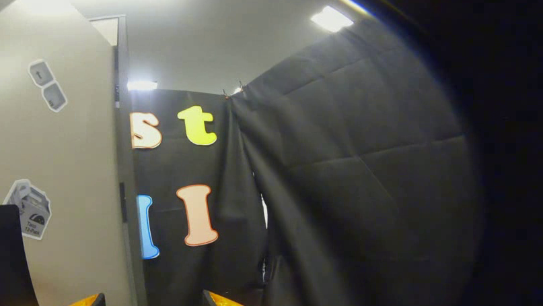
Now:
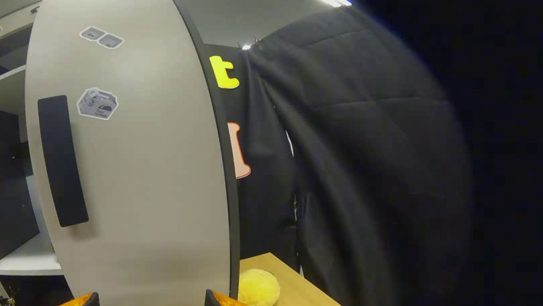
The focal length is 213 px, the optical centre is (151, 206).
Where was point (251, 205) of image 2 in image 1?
[218, 269]
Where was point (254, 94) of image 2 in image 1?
[232, 151]
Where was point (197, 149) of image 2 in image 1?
[100, 262]
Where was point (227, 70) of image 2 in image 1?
[206, 123]
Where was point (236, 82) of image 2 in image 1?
[214, 137]
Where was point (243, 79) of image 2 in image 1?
[222, 134]
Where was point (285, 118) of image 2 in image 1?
[261, 177]
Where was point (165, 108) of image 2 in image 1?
[70, 220]
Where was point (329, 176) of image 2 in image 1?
[300, 241]
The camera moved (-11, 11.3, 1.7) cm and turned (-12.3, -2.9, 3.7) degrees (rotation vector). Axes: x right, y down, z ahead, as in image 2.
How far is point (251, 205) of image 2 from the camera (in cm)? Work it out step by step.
Same point in image 1: (218, 269)
Lens distortion: too large to triangulate
Depth ≈ 92.0 cm
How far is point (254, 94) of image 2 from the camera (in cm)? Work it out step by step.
Same point in image 1: (232, 151)
Lens distortion: too large to triangulate
Depth ≈ 90.3 cm
